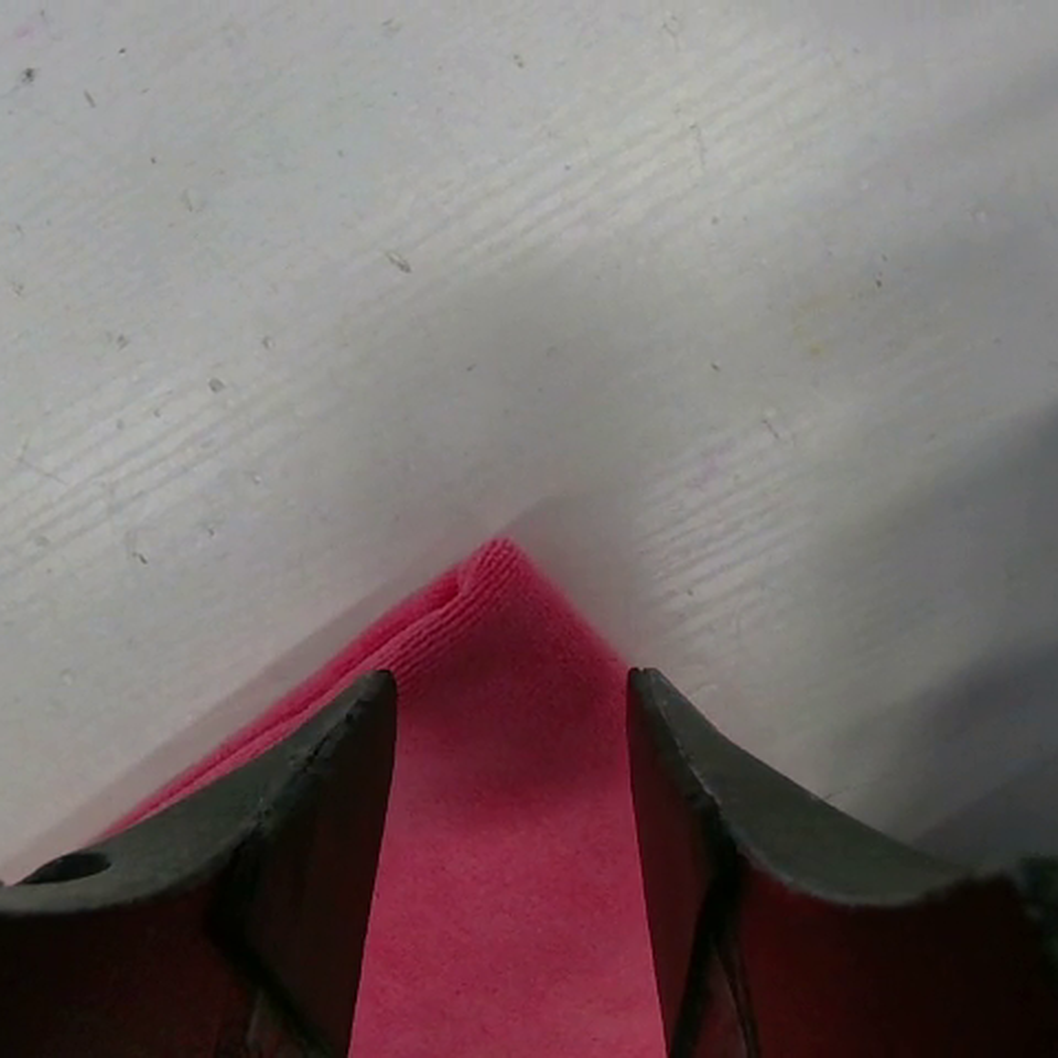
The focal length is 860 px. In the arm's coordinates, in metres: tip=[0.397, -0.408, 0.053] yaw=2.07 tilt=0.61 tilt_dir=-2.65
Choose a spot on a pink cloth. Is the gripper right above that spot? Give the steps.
Pink cloth: at (510, 935)
Where the gripper would land: (518, 629)
Error right in the picture ≈ -0.002 m
Error up in the picture ≈ -0.073 m
Picture right, in the arm's axes = (cos(yaw), sin(yaw)) = (cos(2.07), sin(2.07)) = (-0.479, 0.878)
Picture up, in the arm's axes = (-sin(yaw), cos(yaw)) = (-0.878, -0.479)
Move = error right × picture right + error up × picture up = -0.002 × (-0.479, 0.878) + (-0.073) × (-0.878, -0.479) = (0.065, 0.033) m
Goal = tip + move = (0.397, -0.408) + (0.065, 0.033) = (0.462, -0.375) m
Length of the move = √(0.065² + 0.033²) = 0.073 m
Lined up (within 0.02 m)? 0.073 ≥ 0.02, so no
